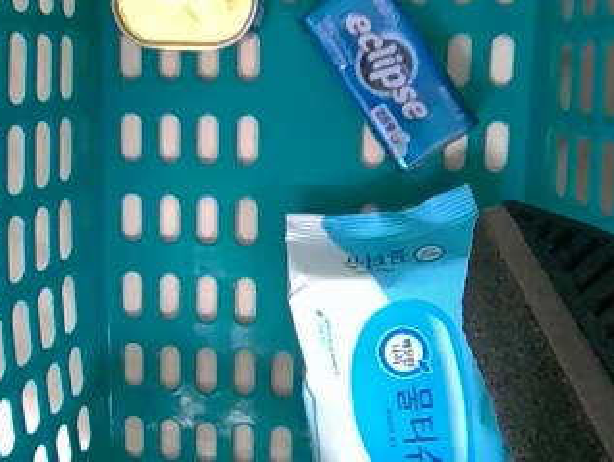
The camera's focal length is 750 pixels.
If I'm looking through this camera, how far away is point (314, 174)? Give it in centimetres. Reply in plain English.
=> From where the picture was taken, point (314, 174) is about 33.8 centimetres away.
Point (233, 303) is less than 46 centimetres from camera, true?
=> Yes.
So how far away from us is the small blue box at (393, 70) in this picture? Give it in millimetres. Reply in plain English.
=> The small blue box at (393, 70) is at a depth of 303 millimetres.
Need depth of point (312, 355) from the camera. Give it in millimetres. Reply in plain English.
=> From the lens, point (312, 355) is about 305 millimetres away.
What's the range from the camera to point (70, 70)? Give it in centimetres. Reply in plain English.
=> The distance from the camera to point (70, 70) is 30.0 centimetres.
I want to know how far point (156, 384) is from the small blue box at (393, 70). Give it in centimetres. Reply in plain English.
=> The actual distance between point (156, 384) and the small blue box at (393, 70) is close to 18.6 centimetres.
